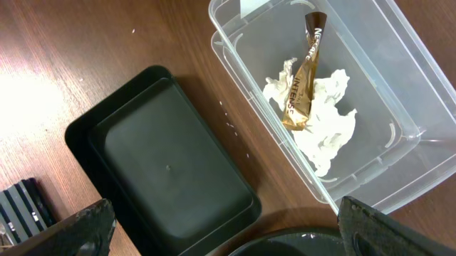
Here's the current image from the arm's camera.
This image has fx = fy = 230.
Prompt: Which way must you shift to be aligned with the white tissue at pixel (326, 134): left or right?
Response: Right.

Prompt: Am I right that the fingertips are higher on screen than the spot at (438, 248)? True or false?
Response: True.

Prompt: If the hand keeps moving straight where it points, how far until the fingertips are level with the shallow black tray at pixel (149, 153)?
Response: 244 millimeters.

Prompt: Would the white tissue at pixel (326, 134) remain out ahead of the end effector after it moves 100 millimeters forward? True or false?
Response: True.

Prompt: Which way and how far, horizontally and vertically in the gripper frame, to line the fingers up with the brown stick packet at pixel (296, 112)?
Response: Right 98 millimeters / down 54 millimeters.

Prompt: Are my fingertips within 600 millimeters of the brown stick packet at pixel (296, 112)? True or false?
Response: True.

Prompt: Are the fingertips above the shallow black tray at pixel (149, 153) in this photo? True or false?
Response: False.

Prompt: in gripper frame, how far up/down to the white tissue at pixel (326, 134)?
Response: Down 86 millimeters.

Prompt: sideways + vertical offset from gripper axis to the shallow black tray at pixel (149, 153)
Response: Left 126 millimeters / down 127 millimeters.

